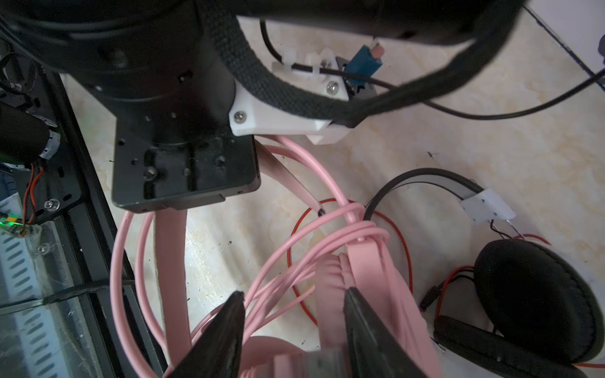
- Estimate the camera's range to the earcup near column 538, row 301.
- about 0.191 m
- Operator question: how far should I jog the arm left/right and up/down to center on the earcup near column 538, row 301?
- 0.222 m to the right / 0.090 m down
